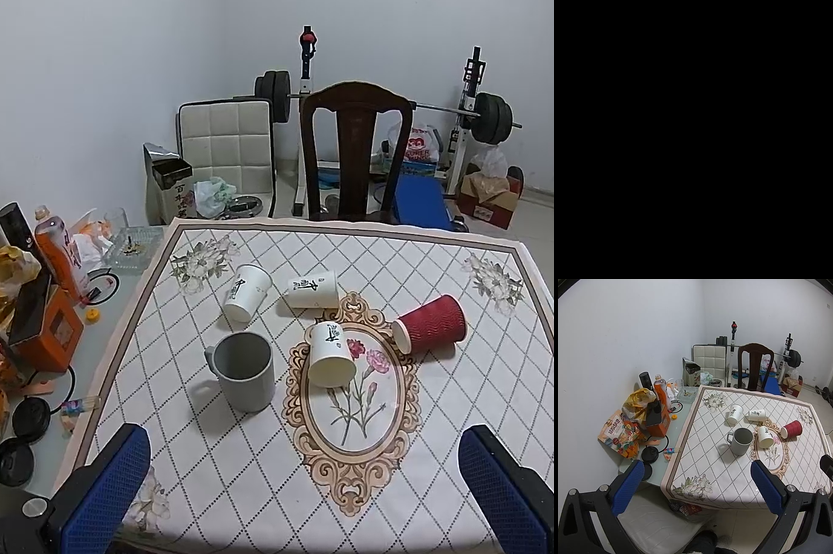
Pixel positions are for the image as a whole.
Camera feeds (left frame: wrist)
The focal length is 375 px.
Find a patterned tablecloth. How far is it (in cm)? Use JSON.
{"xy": [246, 467], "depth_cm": 50.5}
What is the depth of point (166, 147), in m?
1.34
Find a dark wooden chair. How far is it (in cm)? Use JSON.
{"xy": [355, 152], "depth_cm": 134.0}
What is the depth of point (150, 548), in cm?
49.9
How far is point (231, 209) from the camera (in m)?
1.46
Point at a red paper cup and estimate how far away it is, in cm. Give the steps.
Location: (429, 324)
Endpoints: (418, 307), (440, 349)
Size in pixels = sqrt((440 - 418)^2 + (349 - 307)^2) = 47 px
True size ≈ 8.1 cm
Depth = focal length * true size / size in pixels = 375 * 8.1 / 47 = 64.6 cm
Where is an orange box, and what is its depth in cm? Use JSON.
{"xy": [50, 328], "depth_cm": 56.0}
